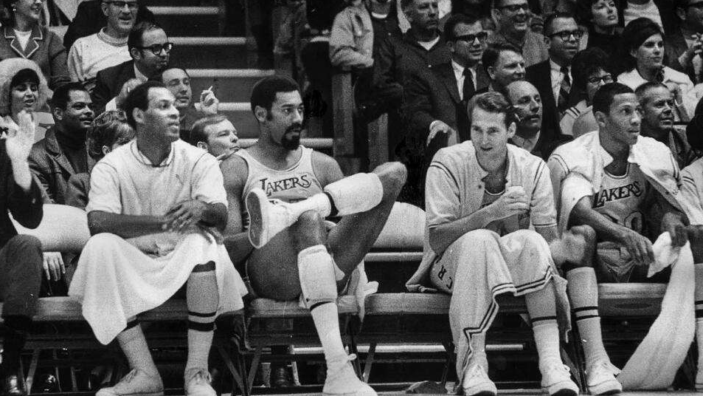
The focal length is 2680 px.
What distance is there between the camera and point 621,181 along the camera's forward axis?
12808 millimetres

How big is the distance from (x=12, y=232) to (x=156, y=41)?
2.88m

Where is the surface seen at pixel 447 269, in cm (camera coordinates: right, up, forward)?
(42, -31, 1178)

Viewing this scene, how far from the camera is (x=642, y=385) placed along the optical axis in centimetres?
1199

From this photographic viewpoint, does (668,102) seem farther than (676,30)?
No

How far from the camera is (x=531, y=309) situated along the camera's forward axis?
37.7 ft

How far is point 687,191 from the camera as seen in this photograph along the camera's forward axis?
42.3 ft

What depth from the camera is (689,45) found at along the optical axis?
17.2 m

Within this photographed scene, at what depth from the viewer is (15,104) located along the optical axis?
13.4 metres

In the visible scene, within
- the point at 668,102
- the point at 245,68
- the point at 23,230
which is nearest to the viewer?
the point at 23,230

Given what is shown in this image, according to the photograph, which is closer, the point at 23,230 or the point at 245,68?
the point at 23,230

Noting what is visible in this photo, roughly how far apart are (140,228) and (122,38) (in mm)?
3820

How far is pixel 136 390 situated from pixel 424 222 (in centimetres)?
264

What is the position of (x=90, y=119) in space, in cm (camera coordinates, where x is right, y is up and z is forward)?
(-129, 39, 1323)

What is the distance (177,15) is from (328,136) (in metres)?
1.98

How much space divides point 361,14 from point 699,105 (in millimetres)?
2446

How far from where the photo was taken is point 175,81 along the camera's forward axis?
45.2 ft

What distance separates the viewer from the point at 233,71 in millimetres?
16006

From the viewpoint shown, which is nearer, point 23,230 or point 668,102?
point 23,230

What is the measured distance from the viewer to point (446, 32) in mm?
15218

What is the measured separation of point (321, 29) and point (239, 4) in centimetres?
147

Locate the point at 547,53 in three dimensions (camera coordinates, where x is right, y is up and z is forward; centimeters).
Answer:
(118, 87, 1613)

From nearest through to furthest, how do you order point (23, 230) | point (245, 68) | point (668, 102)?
point (23, 230) < point (668, 102) < point (245, 68)
